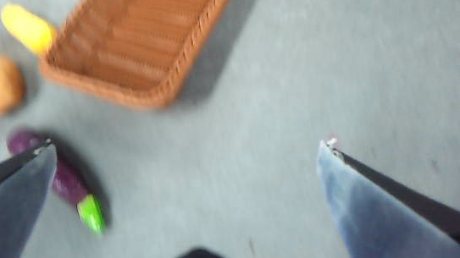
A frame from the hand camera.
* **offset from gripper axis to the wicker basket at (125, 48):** 9.6 centimetres left, 8.2 centimetres down
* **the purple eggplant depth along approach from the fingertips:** 22.7 centimetres
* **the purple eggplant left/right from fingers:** 13.6 centimetres left
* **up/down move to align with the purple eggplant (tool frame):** 18.5 centimetres down
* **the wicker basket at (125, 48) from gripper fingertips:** 41.4 centimetres
